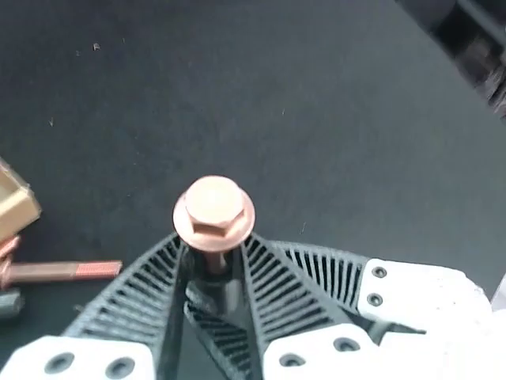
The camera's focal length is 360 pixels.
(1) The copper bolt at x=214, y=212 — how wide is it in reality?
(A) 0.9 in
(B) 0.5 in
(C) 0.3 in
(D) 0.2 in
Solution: A
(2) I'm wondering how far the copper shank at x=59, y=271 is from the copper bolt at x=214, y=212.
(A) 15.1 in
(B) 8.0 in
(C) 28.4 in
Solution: B
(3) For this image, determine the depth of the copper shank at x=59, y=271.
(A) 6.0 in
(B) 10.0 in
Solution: B
